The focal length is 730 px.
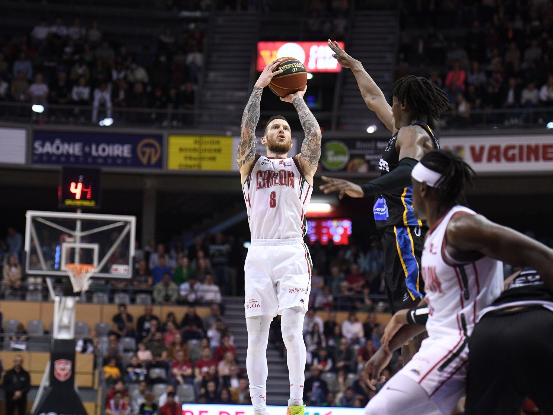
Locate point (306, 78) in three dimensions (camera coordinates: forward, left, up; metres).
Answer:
(6.28, -0.26, 1.11)

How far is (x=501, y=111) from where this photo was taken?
2007 cm

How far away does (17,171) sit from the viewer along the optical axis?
871 inches

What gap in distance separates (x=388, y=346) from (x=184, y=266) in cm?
1495

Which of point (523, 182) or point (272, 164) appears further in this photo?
point (523, 182)

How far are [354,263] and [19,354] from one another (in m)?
9.80

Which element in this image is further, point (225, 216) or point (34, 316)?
point (225, 216)

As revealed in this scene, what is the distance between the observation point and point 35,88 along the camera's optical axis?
21.8 m

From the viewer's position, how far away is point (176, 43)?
25.0m

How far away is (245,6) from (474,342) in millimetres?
24274

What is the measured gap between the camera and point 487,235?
344 centimetres

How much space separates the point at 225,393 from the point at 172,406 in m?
1.33

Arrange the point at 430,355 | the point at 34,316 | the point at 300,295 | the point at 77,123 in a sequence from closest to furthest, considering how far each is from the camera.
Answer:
the point at 430,355, the point at 300,295, the point at 34,316, the point at 77,123

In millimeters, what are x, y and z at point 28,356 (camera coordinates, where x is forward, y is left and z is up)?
(15452, 5295, -3189)

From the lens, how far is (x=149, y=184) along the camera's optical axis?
22.8 m

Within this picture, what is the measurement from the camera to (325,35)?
24.5 metres

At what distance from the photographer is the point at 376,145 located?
20.7 meters

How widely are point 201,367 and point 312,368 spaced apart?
234cm

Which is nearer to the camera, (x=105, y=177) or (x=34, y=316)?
(x=34, y=316)

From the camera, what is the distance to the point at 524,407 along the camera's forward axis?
5.36 meters

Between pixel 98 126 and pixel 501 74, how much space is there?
12133 millimetres

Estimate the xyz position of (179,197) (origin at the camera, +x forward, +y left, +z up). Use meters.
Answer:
(25.07, 3.35, 0.35)

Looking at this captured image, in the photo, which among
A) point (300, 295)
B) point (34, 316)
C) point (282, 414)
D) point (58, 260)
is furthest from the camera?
point (34, 316)
